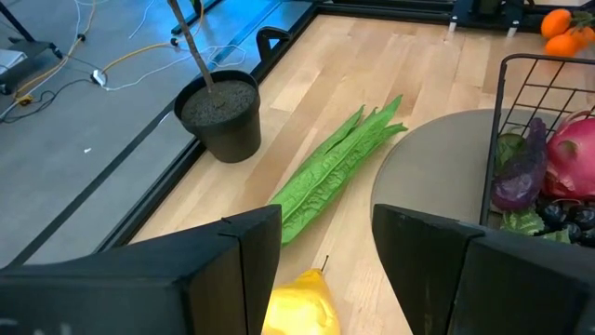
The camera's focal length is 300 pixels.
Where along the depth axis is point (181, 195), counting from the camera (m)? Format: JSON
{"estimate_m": 0.474}
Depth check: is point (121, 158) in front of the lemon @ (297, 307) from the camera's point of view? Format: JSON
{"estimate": false}
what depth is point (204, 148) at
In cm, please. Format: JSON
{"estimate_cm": 53.6}
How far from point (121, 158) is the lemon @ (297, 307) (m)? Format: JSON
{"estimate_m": 1.937}
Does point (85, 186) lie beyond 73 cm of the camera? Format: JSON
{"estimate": true}
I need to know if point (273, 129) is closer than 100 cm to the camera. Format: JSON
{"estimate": true}
